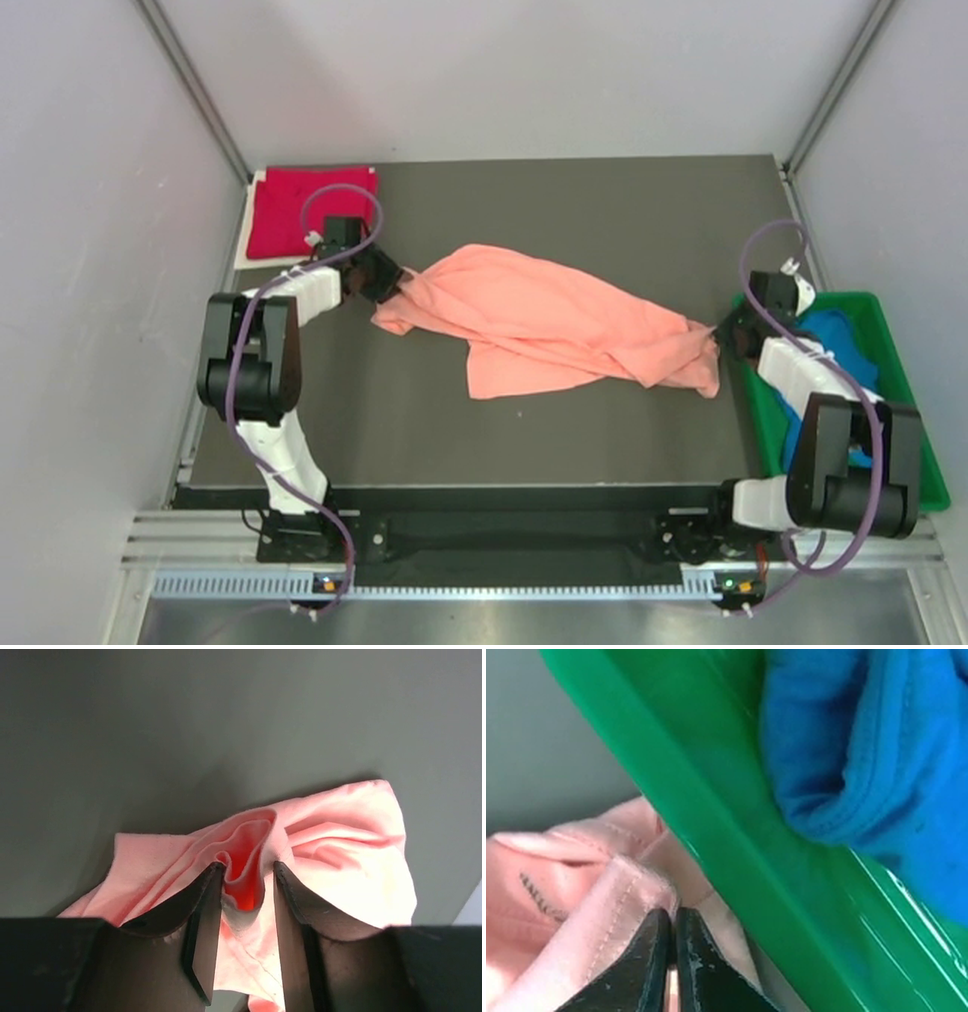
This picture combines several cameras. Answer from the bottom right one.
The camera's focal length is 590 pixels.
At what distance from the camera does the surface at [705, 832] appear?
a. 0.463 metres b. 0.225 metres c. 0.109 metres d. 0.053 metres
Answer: c
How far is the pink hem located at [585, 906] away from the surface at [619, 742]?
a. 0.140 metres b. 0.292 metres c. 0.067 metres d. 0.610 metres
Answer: c
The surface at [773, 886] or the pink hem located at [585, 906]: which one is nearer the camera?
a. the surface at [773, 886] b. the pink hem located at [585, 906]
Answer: a
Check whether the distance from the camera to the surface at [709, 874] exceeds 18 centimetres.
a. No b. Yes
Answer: a
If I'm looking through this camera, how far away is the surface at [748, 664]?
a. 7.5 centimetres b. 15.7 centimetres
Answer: b
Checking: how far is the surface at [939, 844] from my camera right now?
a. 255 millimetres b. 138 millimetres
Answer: b
